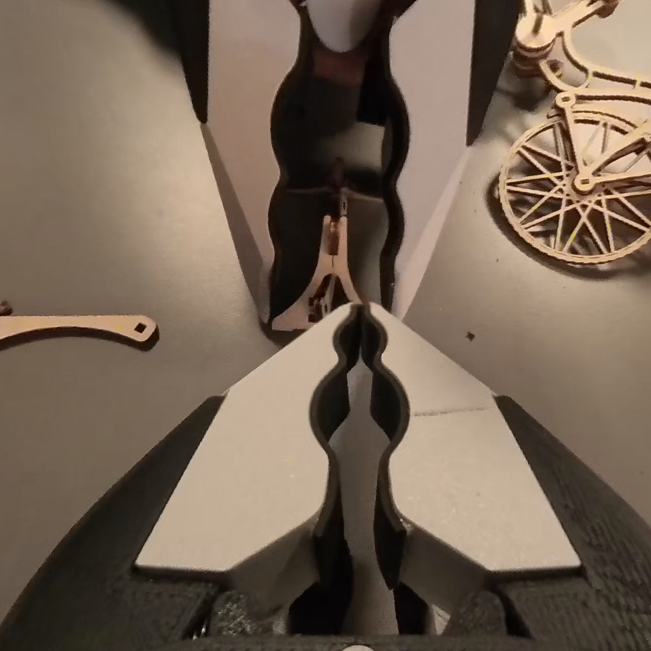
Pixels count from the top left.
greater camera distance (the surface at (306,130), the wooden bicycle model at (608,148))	the surface at (306,130)
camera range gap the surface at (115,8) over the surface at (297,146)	3.7 centimeters
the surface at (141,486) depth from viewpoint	7.8 centimeters
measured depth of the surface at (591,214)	18.8 centimeters
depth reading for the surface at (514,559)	6.2 centimeters
